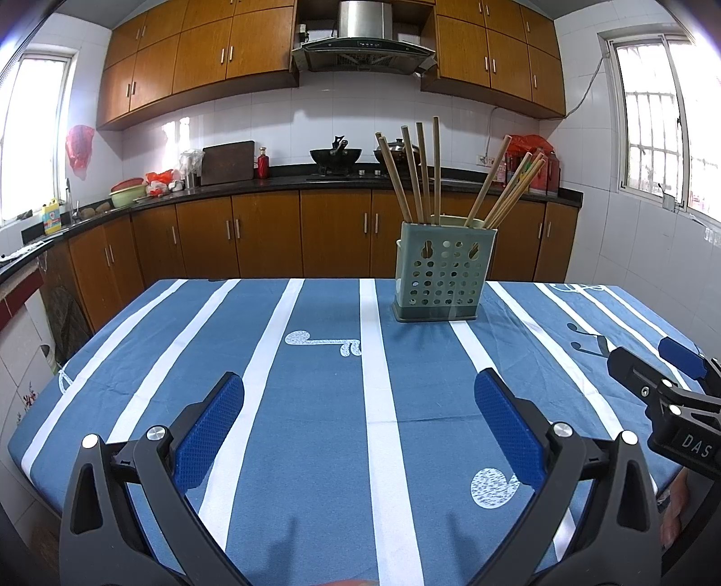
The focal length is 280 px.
Who's closer to the camera, the pale green perforated utensil holder at pixel (444, 275) or the dark counter at pixel (254, 185)? Reply in plain English.
The pale green perforated utensil holder, by the look of it.

closer one? the point at (261, 291) / the point at (338, 327)
Reply in plain English.
The point at (338, 327) is nearer the lens.

Estimate how far from the lens the point at (399, 102) is. Reply in plain English.
About 164.0 centimetres from the camera.

is the camera less than 300 centimetres away from the point at (404, 105)
Return a boolean.
true

The point at (180, 125) — depth? Reply in plain English.
Around 151.9 centimetres.

